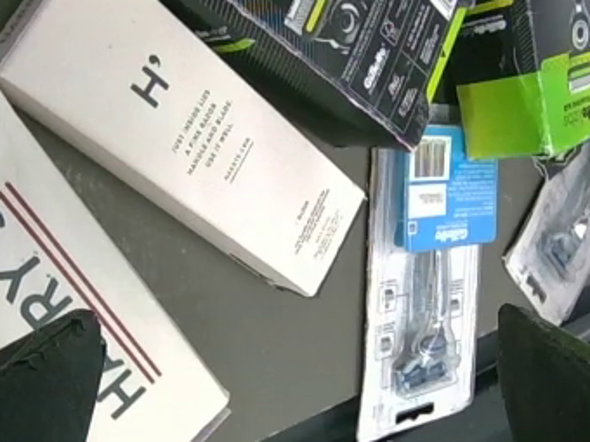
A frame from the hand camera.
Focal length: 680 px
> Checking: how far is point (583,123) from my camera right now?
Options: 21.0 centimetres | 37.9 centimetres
37.9 centimetres
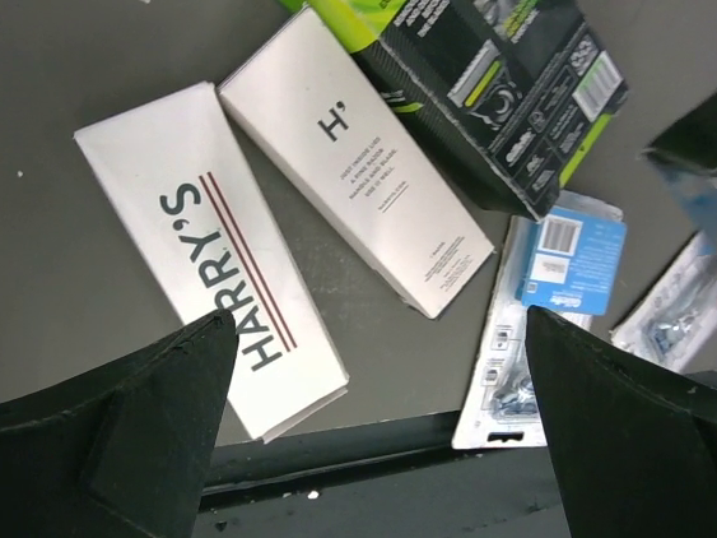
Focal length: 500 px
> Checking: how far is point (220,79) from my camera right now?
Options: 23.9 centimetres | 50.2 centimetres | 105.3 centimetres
23.9 centimetres
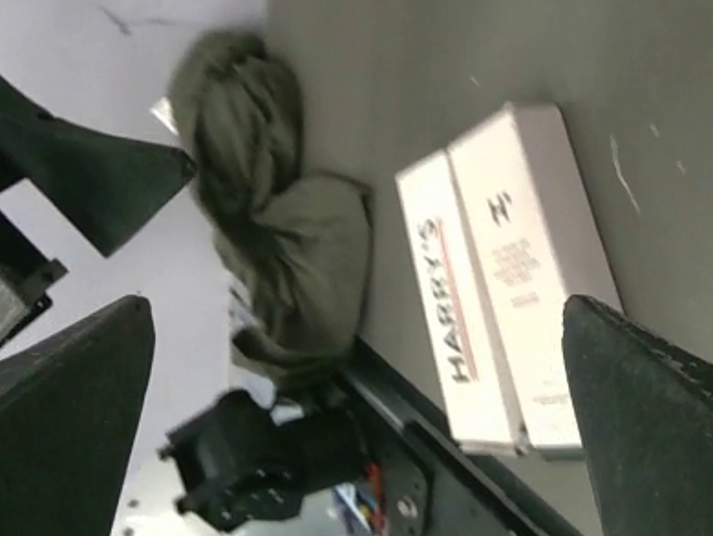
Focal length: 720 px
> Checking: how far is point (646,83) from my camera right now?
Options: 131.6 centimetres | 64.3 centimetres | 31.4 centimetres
31.4 centimetres
